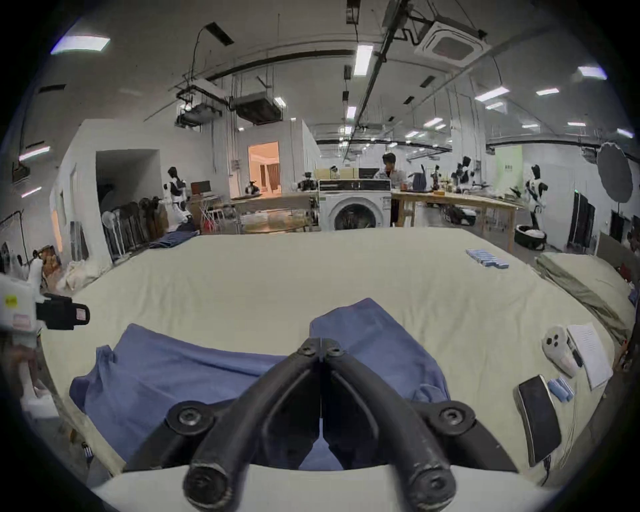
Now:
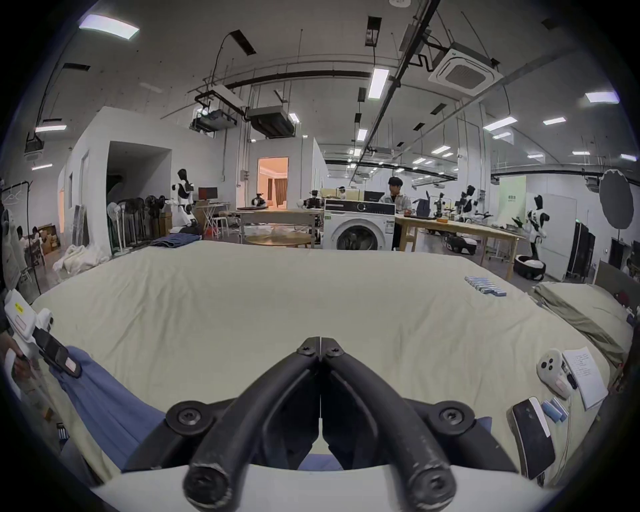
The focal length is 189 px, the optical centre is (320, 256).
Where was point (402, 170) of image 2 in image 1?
[395, 144]
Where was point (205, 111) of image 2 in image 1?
[188, 106]
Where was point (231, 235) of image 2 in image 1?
[229, 225]
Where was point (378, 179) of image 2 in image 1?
[371, 155]
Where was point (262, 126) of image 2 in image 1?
[248, 114]
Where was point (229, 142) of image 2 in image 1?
[217, 134]
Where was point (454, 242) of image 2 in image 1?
[453, 214]
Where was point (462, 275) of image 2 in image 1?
[463, 248]
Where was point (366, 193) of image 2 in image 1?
[360, 170]
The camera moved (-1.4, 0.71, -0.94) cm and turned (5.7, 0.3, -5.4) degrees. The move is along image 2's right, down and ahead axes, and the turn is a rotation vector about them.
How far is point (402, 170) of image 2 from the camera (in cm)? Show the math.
In image 1: (395, 144)
Lens distortion: too large to triangulate
Estimated depth ≈ 764.7 cm
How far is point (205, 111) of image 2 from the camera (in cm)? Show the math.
In image 1: (188, 106)
Lens distortion: too large to triangulate
Estimated depth ≈ 384.7 cm
